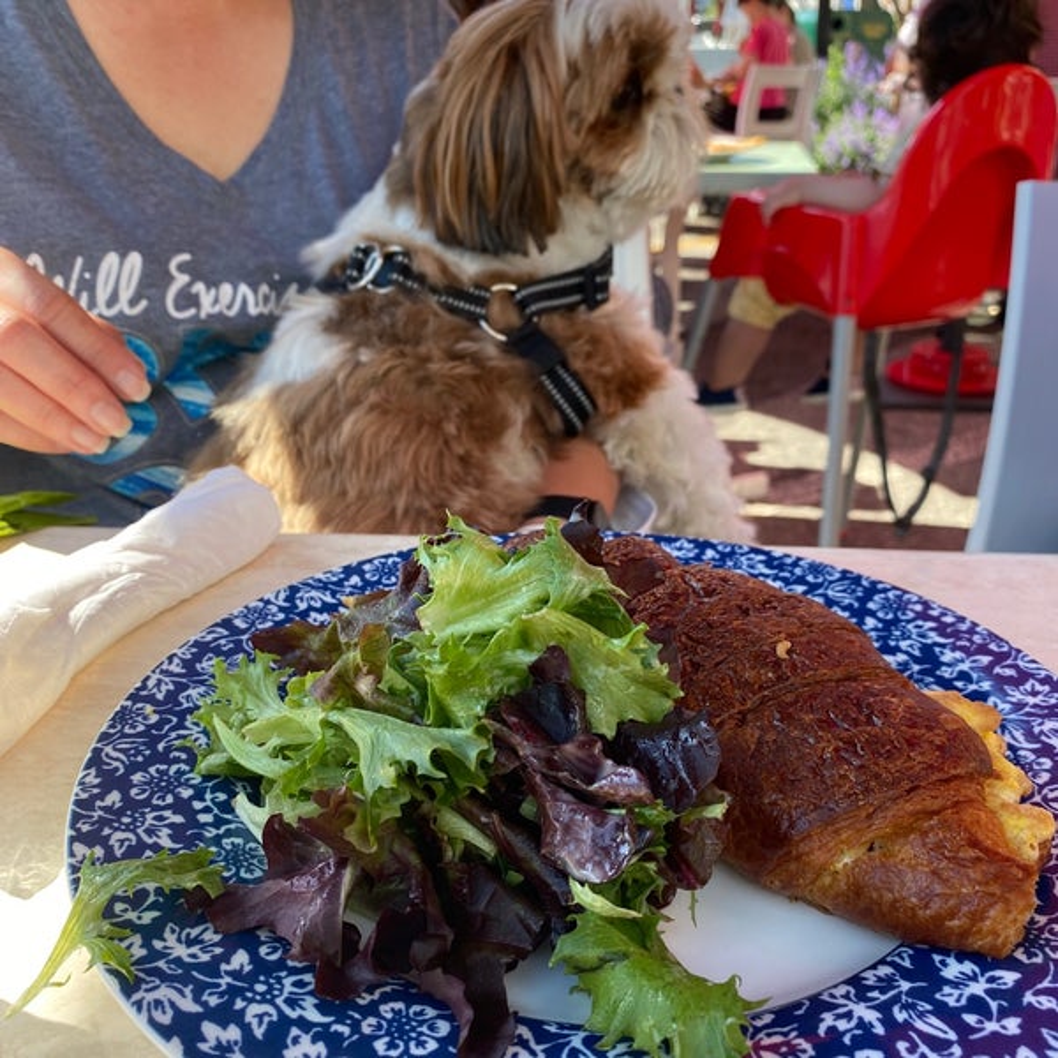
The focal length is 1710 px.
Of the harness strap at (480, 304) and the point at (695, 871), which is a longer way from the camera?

harness strap at (480, 304)

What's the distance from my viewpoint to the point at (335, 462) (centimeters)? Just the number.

93.2

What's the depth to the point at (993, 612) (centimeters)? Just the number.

78.9

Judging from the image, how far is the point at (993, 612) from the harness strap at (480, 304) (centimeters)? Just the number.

33.3

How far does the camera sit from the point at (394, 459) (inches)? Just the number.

36.3

